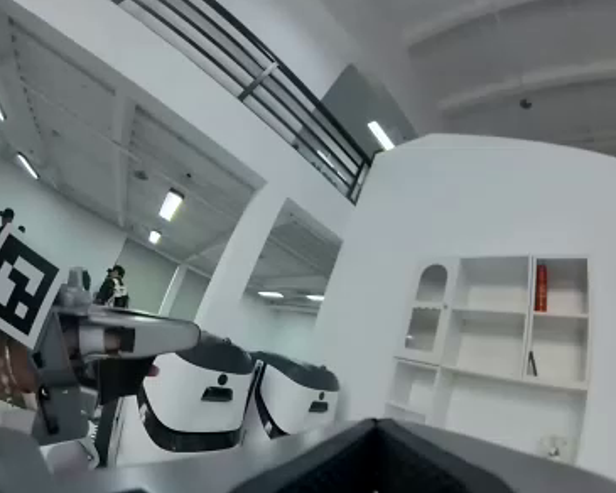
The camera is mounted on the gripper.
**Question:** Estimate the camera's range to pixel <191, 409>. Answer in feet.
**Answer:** Around 3.1 ft

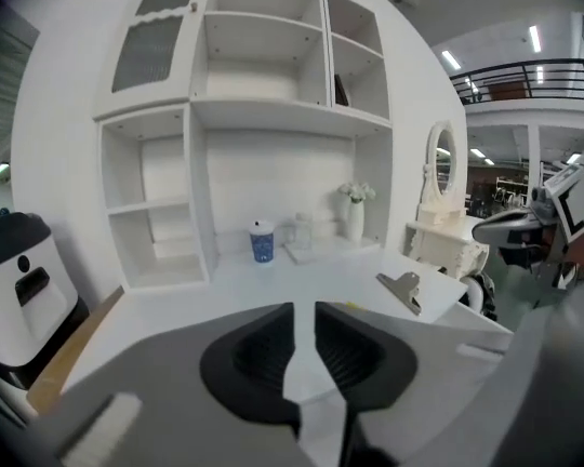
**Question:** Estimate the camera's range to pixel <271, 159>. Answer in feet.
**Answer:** Around 2.1 ft

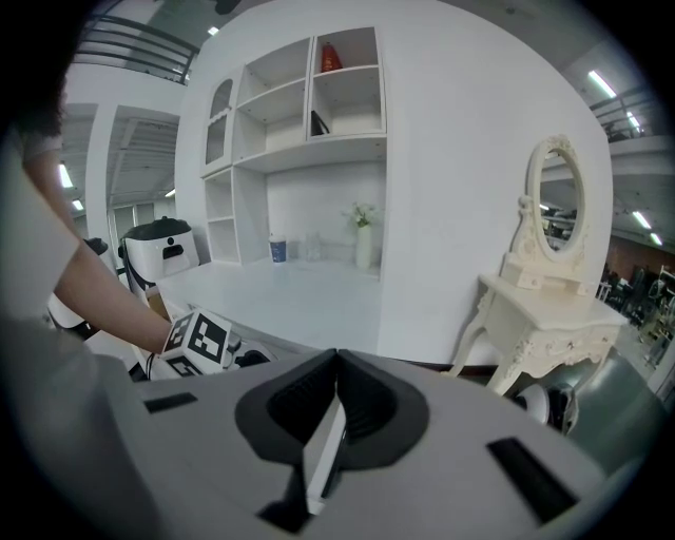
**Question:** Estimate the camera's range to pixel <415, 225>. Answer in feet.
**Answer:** Around 2.3 ft

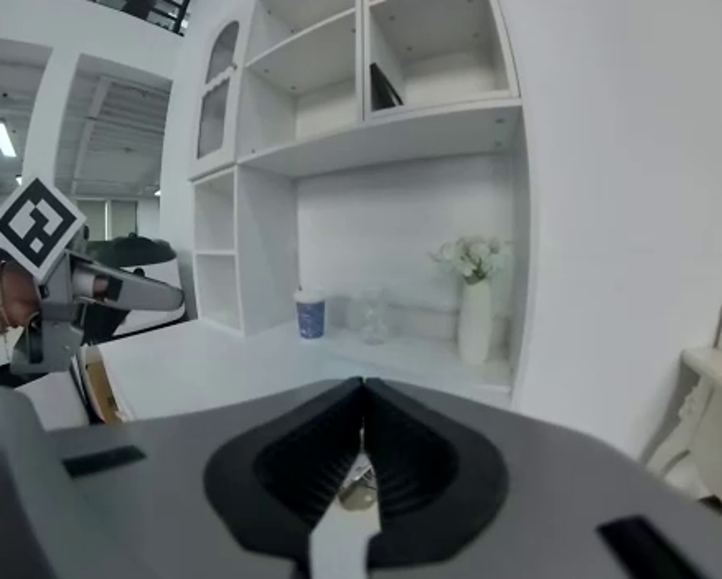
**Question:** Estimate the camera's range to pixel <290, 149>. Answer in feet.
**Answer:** Around 1.7 ft

